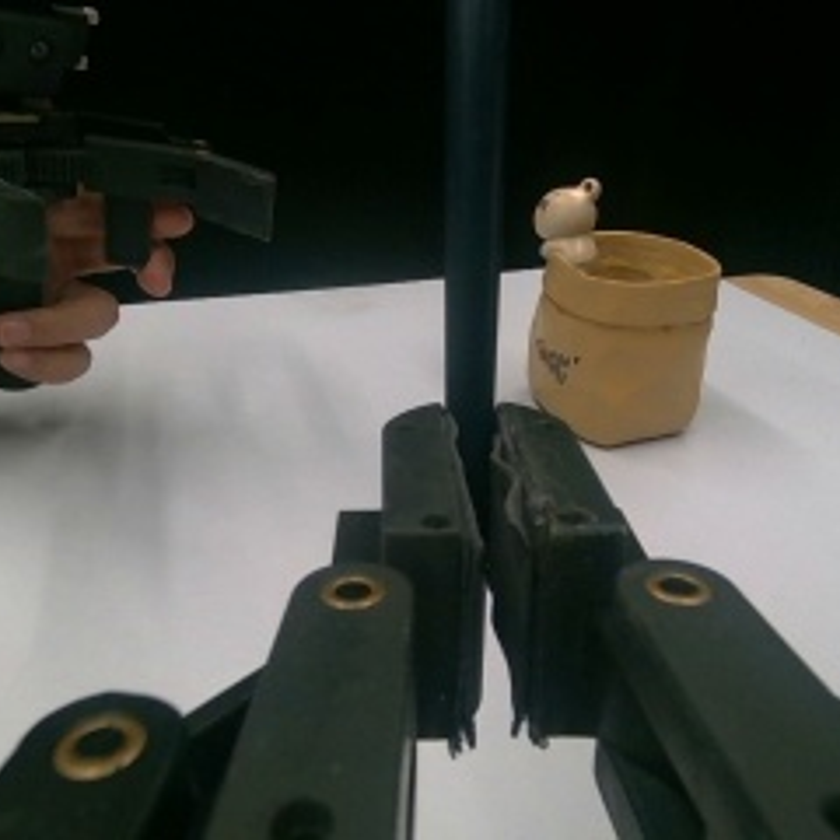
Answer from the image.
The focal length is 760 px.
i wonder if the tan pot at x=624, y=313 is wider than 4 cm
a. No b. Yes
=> b. Yes
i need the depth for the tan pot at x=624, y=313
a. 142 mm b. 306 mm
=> b. 306 mm
